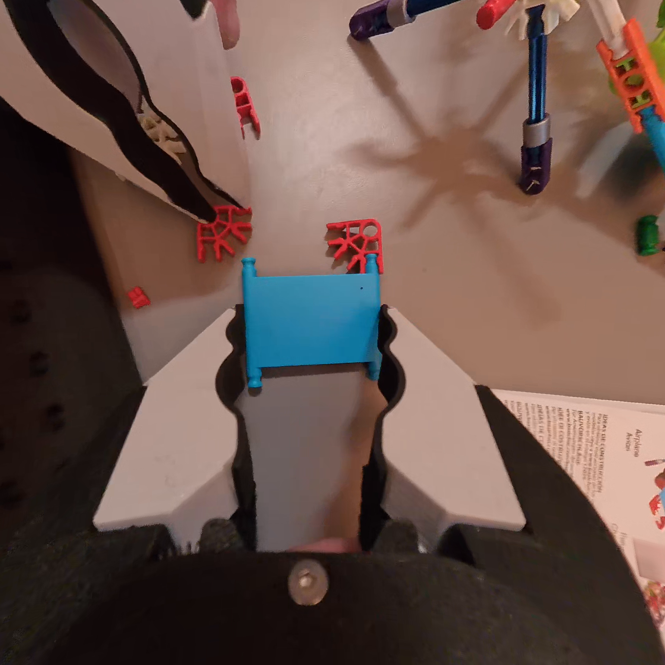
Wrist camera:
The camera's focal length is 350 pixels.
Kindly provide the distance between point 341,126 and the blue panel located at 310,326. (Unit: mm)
I'd say 96 mm.

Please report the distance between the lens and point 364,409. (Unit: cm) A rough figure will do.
Roughly 16 cm.

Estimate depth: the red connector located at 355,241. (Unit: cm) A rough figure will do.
16 cm from the camera.

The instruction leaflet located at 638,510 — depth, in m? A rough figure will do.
Approximately 0.15 m.

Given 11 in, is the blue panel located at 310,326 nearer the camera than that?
Yes.

